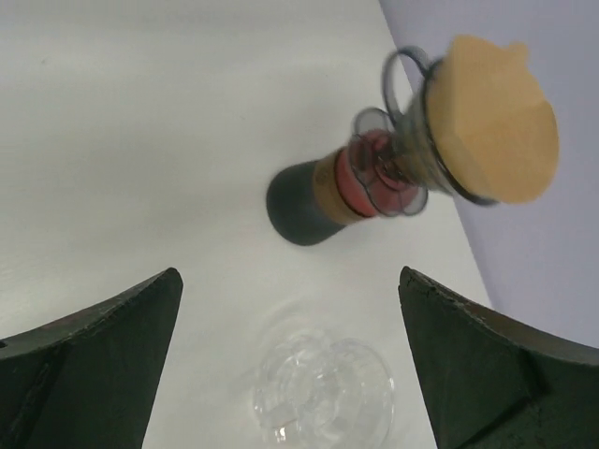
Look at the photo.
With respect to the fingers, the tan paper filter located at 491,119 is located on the right.
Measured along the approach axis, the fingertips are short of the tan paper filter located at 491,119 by 0.11 m.
